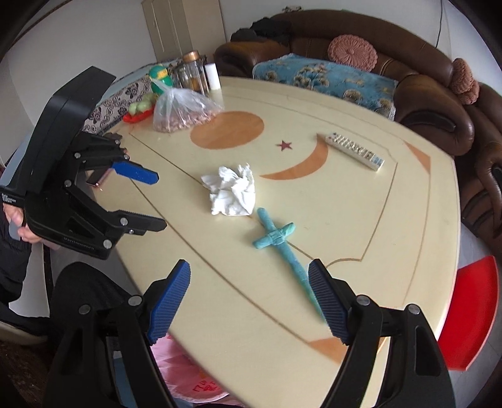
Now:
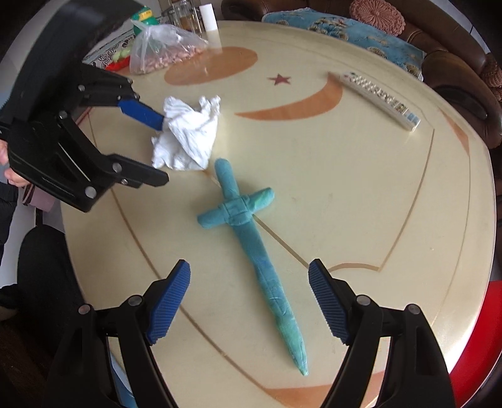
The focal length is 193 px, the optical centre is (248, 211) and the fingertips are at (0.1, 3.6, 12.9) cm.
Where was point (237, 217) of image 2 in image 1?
[277, 240]
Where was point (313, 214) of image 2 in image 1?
[317, 234]
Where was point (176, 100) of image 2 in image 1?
[227, 169]
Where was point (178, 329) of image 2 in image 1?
[246, 312]
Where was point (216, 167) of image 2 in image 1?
[258, 213]
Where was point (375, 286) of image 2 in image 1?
[359, 270]
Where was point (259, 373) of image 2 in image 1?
[302, 332]
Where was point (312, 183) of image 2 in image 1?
[314, 217]
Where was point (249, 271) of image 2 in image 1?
[287, 268]
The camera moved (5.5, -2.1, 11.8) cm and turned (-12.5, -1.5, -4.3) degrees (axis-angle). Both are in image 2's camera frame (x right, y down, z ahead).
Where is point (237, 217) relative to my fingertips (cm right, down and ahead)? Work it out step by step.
In image 1: (277, 240)
Lens distortion: small
Corrected for the turn = (277, 240) rotated by (12.5, 1.5, 4.3) degrees = (281, 200)
Disparity in x = 281 - 237 = 44 px
Pixels from centre = 281 - 248 = 33 px
Depth = (focal length * move right - pixels from centre * move ahead) / disparity = (193 * 5.5 - 33 * 11.8) / 44 = (1061.5 - 389.4) / 44 = 672.1 / 44 = 15.3 cm
Right of the camera = (x - centre x) * depth / focal length = (237 - 248) * 15.3 / 193 = -0.9 cm
Down from the camera = (y - centre y) * depth / focal length = (217 - 211) * 15.3 / 193 = 0.5 cm
Offset = (right, down, depth) - fingertips = (-0.9, 0.5, 15.3) - (0.1, 3.6, 12.9) = (-1.0, -3.1, 2.4) cm
Is that point where the fingertips would close? no
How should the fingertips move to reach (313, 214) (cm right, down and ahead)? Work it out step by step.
In image 1: (317, 234)
Lens distortion: too large to triangulate
Depth ~ 16.0 cm
Right of the camera ~ 5.6 cm
Down from the camera ~ 0.2 cm
Offset = (right, down, depth) - fingertips = (5.6, 0.2, 16.0) - (0.1, 3.6, 12.9) = (5.5, -3.4, 3.1) cm
Is that point where the fingertips would close? no
